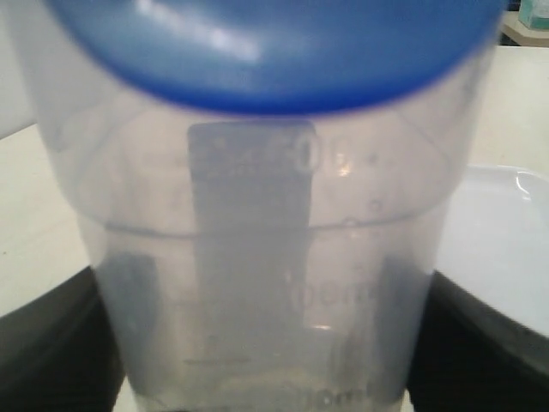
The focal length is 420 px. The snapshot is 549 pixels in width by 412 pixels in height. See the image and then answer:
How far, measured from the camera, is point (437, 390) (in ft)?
0.299

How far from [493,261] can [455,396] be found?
180mm

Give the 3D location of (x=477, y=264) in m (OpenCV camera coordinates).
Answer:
(0.115, 0.044, 0.239)

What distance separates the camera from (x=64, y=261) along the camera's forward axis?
256mm

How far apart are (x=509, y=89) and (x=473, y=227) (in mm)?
314

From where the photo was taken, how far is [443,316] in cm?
8.8

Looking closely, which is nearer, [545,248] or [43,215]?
[545,248]

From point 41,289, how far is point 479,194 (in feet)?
0.944

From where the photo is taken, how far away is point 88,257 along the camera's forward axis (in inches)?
10.15

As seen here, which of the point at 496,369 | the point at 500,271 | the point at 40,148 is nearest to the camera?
the point at 496,369

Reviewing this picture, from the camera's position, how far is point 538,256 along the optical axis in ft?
0.799

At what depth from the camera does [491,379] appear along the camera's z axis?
0.074 metres

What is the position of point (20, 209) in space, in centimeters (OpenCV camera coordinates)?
(-18.4, 1.6, 31.0)

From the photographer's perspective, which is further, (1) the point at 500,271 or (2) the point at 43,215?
(2) the point at 43,215

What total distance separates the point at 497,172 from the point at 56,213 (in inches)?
12.93

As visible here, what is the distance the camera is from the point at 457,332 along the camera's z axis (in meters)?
0.083

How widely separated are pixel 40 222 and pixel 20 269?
0.167ft

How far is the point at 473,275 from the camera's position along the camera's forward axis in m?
0.232

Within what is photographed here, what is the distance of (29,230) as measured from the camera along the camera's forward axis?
0.937ft

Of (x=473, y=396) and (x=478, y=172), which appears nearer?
(x=473, y=396)

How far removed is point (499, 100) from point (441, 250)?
0.985ft

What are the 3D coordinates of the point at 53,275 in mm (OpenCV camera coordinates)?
(-126, 51, 244)

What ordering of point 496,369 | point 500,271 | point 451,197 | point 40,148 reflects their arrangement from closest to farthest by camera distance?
point 496,369
point 500,271
point 451,197
point 40,148
